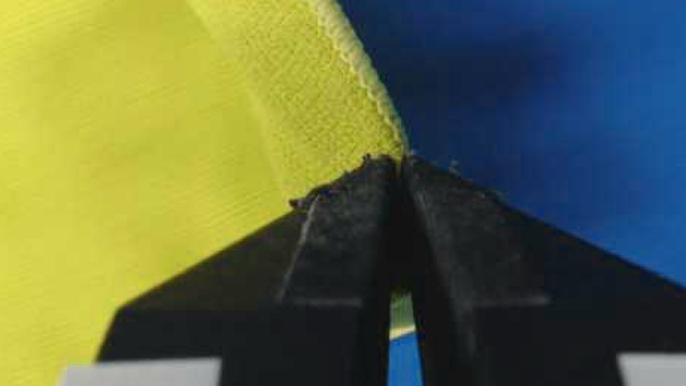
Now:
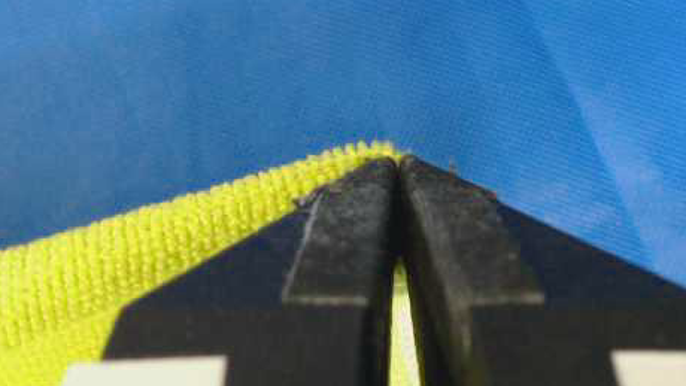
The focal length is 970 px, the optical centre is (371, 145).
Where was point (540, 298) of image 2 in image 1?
on the gripper
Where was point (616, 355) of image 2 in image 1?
on the gripper
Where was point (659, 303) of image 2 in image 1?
on the gripper
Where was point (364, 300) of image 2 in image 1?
on the gripper
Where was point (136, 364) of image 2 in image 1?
on the gripper
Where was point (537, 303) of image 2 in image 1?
on the gripper
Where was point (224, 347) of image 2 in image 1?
on the gripper
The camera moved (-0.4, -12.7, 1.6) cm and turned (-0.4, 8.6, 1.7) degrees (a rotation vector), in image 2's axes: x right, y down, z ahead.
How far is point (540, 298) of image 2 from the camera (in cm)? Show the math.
In image 1: it moves with the camera, so can't triangulate
Estimated depth ≈ 9.0 cm
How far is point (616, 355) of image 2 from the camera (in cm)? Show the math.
In image 1: it moves with the camera, so can't triangulate
Estimated depth ≈ 7.9 cm
